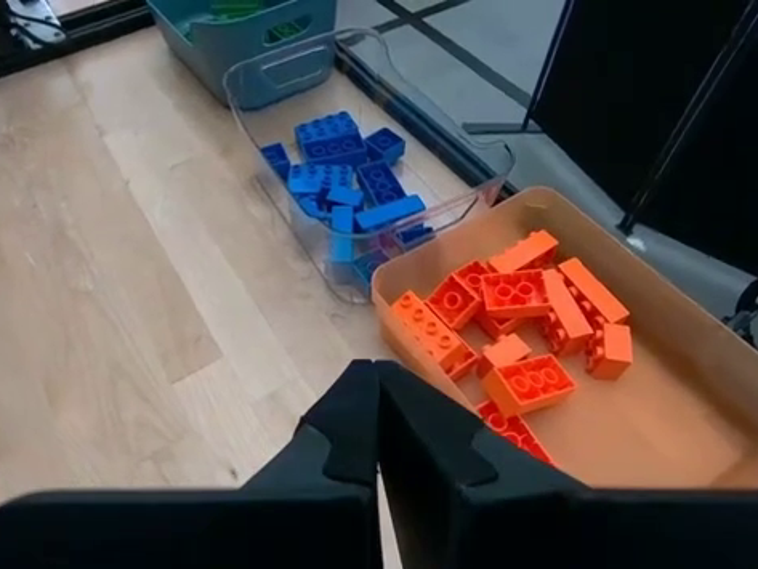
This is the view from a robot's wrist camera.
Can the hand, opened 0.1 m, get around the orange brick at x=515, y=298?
Yes.
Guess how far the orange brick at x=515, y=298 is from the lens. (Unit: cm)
41.0 cm.
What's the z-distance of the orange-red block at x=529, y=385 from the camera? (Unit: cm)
37.3 cm.
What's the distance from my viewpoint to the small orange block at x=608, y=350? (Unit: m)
0.386 m.
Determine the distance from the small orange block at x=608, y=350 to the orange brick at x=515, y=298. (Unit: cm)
7.6 cm.
